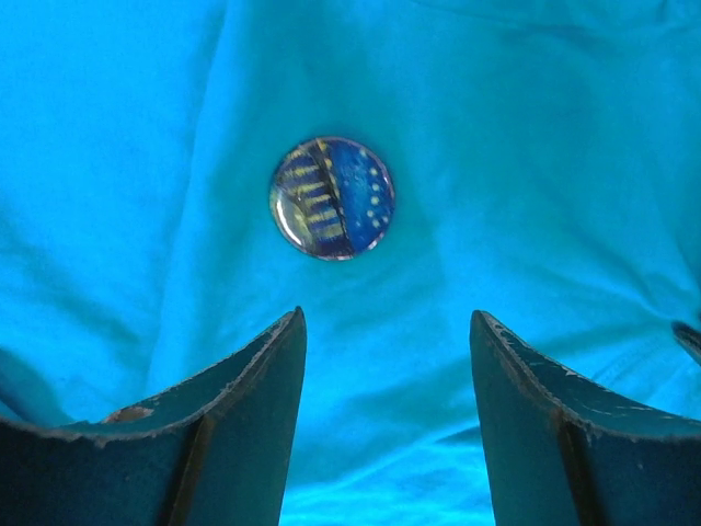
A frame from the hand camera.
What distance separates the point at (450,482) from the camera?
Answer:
20.1 centimeters
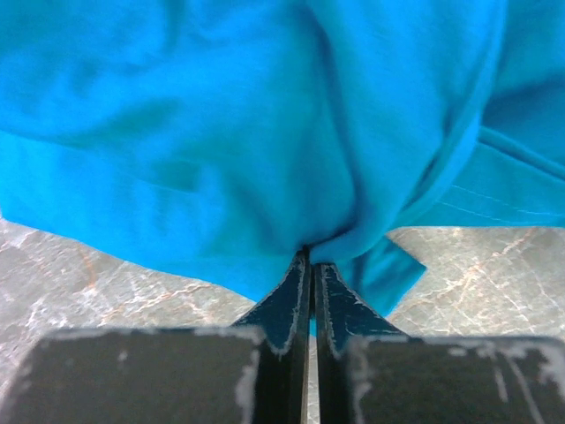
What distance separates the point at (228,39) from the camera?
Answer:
13.7 centimeters
